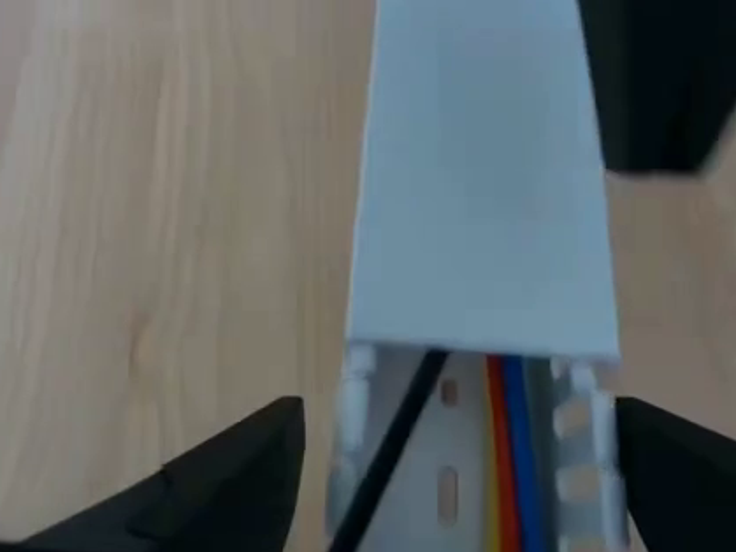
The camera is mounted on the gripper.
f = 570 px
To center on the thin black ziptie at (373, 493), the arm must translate left.
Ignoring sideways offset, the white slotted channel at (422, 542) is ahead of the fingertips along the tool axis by 1 centimetre.
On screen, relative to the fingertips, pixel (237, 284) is higher.
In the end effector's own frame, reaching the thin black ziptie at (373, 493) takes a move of 1.9 cm to the left, 2.8 cm down and 1.5 cm forward.
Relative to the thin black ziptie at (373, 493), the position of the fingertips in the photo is higher.
